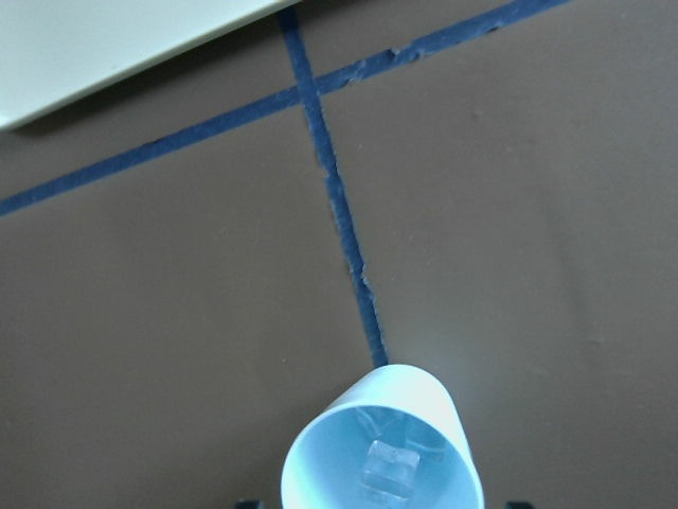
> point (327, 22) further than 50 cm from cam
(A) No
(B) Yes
A
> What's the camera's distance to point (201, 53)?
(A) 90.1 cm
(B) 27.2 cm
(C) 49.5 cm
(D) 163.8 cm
B
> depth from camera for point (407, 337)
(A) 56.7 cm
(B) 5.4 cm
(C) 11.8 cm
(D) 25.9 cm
D
